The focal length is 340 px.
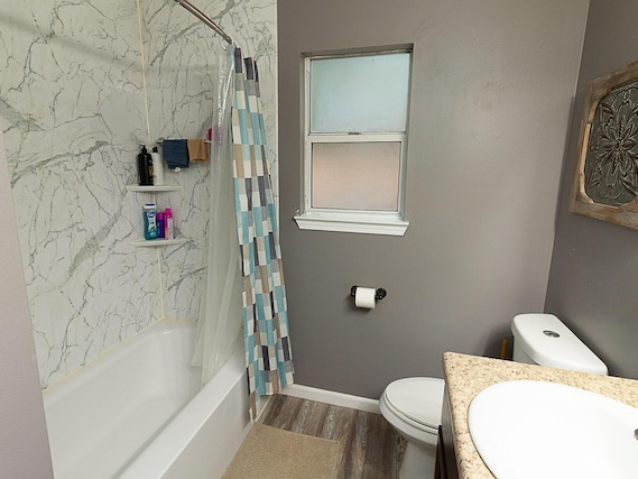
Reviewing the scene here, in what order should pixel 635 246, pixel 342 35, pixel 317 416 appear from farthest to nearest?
pixel 317 416
pixel 342 35
pixel 635 246

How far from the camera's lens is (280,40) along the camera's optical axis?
1.70m

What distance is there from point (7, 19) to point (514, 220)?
2264mm

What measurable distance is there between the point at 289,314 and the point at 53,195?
131cm

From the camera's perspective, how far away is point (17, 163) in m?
1.33

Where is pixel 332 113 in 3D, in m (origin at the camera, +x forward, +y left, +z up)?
(1.82, -0.07, 0.67)

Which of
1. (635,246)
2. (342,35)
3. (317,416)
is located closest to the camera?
(635,246)

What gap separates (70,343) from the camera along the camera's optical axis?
159cm

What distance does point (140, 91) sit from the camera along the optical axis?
6.24ft

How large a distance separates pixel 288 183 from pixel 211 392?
3.59 ft

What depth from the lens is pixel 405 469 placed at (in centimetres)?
151

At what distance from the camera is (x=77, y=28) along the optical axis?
1537 millimetres

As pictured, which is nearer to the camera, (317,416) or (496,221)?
(496,221)

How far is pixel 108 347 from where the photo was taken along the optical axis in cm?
181

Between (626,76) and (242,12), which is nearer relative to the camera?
(626,76)

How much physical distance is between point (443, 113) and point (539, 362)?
3.61 feet

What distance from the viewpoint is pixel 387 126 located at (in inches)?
69.3

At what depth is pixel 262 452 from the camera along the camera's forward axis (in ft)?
5.57

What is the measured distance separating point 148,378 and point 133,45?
1893 mm

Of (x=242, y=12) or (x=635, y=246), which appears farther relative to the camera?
(x=242, y=12)

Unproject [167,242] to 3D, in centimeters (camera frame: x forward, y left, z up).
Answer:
(201, 91, -2)

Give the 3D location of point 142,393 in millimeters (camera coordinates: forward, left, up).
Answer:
(1930, 1018, -886)

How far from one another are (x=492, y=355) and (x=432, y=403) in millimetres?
529
